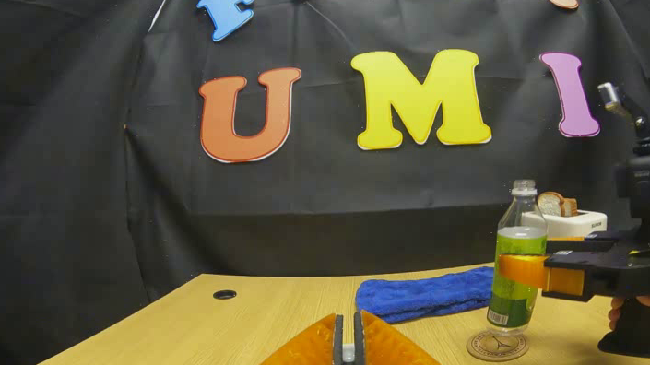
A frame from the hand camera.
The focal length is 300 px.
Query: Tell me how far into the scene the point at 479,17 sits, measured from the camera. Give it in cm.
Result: 63.6 centimetres
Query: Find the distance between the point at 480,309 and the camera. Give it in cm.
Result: 40.0 centimetres
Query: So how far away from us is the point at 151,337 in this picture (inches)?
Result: 13.6 inches
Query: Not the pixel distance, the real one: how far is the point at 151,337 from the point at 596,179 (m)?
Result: 1.085 metres
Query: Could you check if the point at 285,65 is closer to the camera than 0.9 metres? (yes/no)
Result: yes
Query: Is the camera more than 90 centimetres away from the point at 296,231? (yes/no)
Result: no
